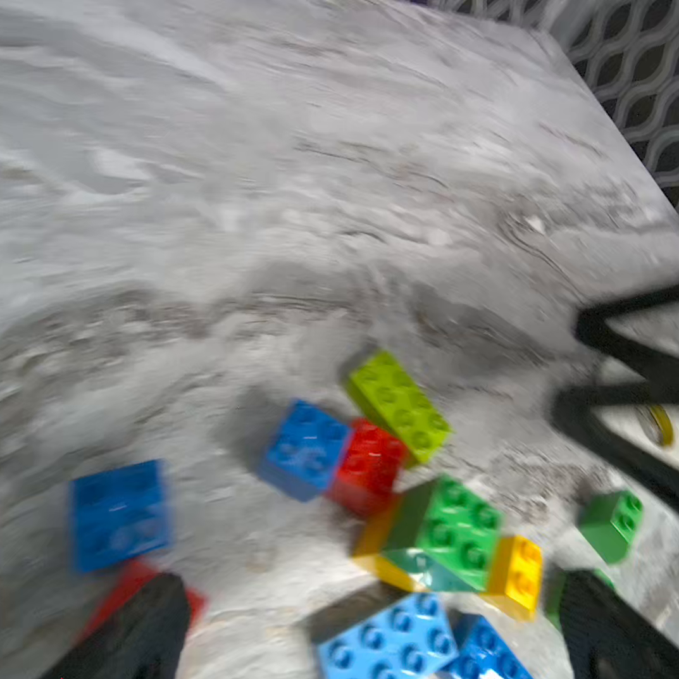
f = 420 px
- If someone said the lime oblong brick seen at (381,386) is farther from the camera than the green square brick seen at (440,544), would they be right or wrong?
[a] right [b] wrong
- a
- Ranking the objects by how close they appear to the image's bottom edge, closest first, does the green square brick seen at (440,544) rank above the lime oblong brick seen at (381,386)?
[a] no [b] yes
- b
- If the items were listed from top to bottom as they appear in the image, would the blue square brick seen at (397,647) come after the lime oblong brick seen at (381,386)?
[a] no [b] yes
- b
